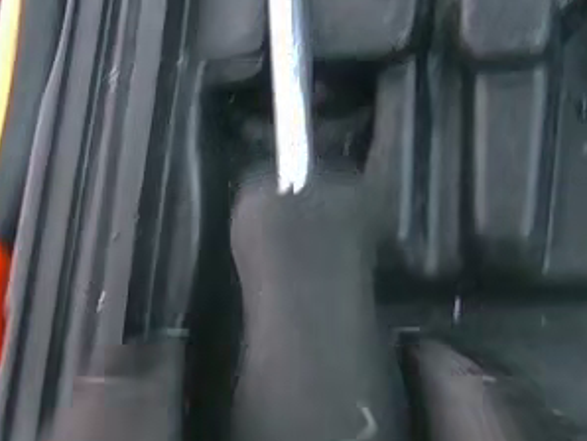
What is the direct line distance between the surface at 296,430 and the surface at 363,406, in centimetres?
0.7 centimetres
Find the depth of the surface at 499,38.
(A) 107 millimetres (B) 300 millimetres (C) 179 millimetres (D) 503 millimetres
(A)
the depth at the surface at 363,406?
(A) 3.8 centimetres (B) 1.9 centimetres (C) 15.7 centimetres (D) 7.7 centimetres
(D)
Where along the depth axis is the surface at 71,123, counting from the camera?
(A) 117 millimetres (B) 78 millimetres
(A)
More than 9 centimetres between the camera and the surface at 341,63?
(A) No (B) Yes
(B)
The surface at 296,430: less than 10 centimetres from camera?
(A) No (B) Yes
(B)
